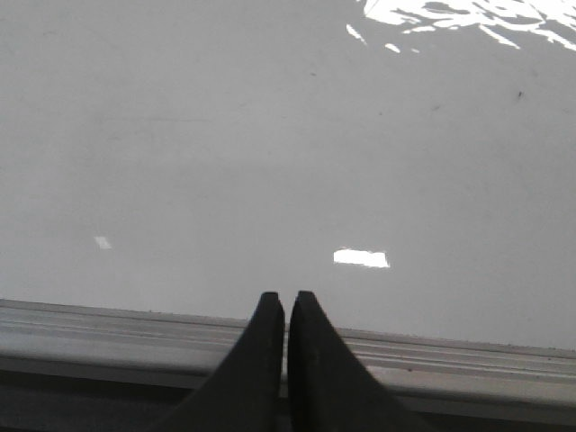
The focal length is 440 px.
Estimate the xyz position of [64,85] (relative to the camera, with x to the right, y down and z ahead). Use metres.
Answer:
(-0.089, -0.045, 0.178)

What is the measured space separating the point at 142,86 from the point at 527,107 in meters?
0.151

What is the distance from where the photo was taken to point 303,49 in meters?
0.180

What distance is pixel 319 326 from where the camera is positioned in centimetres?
9.3

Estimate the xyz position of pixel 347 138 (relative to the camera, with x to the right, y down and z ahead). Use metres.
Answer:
(0.023, -0.023, 0.173)

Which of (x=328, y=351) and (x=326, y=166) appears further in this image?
(x=326, y=166)

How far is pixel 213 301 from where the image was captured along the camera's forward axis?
0.172 meters

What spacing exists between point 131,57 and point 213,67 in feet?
0.110

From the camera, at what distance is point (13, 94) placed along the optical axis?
0.585 ft

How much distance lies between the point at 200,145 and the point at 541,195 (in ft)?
0.435

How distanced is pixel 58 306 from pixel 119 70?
3.75 inches

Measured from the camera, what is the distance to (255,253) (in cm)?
17.1

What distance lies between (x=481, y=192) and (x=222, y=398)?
0.138 metres

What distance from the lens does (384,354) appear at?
0.168m

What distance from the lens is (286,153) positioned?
0.173 m

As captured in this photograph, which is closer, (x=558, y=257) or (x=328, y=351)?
(x=328, y=351)

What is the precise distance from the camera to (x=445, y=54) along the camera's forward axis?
17.9cm

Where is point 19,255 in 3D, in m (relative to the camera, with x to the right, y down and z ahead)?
(-0.106, 0.023, 0.177)

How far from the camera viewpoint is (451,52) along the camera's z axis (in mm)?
179

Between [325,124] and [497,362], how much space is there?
11.0cm
